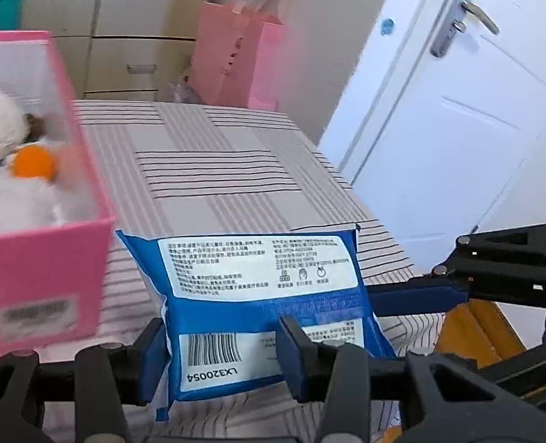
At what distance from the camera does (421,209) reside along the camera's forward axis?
1194mm

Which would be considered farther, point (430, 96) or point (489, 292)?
point (430, 96)

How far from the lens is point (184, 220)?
1.209 feet

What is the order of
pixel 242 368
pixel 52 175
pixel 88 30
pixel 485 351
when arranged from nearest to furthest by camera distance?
pixel 242 368, pixel 52 175, pixel 88 30, pixel 485 351

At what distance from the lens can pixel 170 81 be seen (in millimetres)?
1218

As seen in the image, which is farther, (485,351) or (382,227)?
(485,351)

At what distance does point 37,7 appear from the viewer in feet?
2.701

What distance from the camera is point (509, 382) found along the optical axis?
0.396ft

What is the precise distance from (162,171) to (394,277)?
27.3 cm

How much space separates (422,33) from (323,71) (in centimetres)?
22.7

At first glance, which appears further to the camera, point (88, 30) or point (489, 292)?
point (88, 30)

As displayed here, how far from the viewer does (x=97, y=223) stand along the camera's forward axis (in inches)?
6.95

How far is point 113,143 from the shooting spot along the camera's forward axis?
41.2 cm

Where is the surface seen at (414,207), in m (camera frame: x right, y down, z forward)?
(0.426, -0.044, 1.166)

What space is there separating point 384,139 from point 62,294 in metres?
0.822

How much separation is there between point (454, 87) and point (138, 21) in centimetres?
88.5

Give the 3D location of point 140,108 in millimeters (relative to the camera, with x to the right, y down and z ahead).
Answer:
(-168, -148, 488)

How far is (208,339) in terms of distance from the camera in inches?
5.97

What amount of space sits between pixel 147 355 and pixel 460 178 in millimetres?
1243

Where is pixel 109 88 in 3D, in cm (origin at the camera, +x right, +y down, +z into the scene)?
(-50.2, -42.3, 114.9)

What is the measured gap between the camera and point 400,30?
2.284ft

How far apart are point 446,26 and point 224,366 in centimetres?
82.4

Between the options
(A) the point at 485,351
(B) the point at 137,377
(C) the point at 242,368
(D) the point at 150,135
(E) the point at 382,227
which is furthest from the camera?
(A) the point at 485,351
